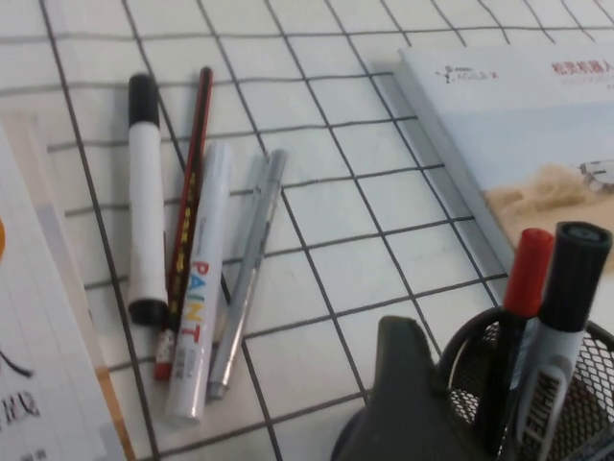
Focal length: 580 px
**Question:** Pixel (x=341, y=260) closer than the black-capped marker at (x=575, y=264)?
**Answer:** No.

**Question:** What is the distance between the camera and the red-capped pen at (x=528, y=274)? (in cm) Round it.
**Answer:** About 16 centimetres.

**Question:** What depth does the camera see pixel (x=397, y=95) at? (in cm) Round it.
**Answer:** About 38 centimetres.

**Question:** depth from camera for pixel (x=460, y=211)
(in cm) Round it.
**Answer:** About 34 centimetres.

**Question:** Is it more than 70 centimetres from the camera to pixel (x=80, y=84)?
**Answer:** No.

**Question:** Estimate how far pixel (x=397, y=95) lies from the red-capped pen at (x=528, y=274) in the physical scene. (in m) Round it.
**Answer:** About 0.24 metres.

